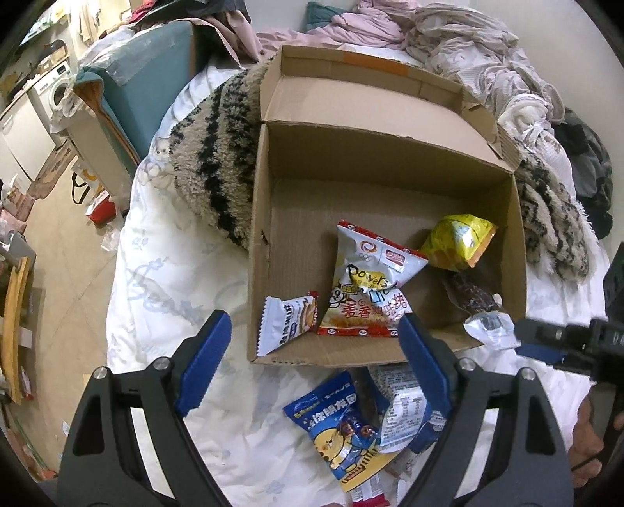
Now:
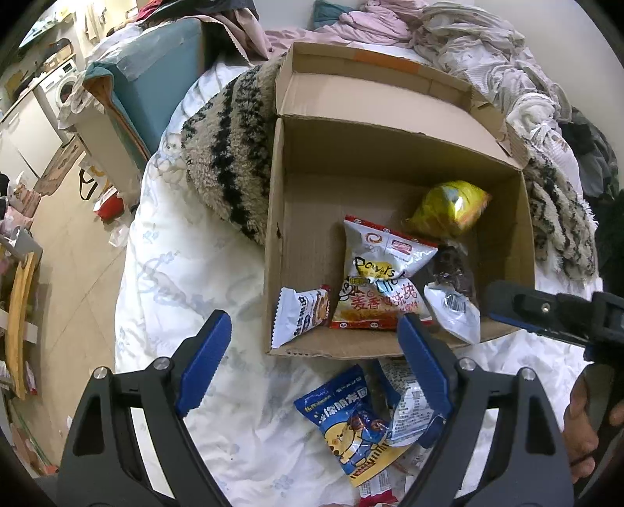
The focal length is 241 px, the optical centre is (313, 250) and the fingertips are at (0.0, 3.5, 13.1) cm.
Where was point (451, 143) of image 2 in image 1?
[440, 147]
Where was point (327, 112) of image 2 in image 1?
[313, 116]
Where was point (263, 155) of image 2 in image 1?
[249, 160]
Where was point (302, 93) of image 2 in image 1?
[288, 97]
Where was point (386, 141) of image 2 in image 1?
[374, 146]
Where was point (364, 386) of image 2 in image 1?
[353, 392]
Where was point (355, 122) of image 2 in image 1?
[341, 127]
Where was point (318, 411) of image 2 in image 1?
[307, 418]
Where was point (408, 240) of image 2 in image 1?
[401, 250]
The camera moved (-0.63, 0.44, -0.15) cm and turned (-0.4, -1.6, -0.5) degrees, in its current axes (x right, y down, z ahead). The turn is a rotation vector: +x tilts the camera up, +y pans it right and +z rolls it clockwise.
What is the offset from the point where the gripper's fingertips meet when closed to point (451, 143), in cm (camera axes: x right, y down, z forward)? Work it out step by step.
In image 1: (440, 147)
Lens distortion: too large to triangulate
Depth ≈ 18.3 cm
Right of the camera ≈ 13.0 cm
Down from the camera ≈ -10.0 cm
Offset = (right, down, depth) - fingertips = (13.0, -10.0, 18.3) - (0.0, 3.5, 13.1) = (13.0, -13.5, 5.2) cm
Between the fingers? no
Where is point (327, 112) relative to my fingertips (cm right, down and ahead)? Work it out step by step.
In image 1: (313, 116)
Lens distortion: too large to triangulate
Depth ≈ 17.9 cm
Right of the camera ≈ 1.2 cm
Down from the camera ≈ -11.6 cm
Offset = (right, down, depth) - fingertips = (1.2, -11.6, 17.9) - (0.0, 3.5, 13.1) = (1.2, -15.1, 4.8) cm
Between the fingers? no
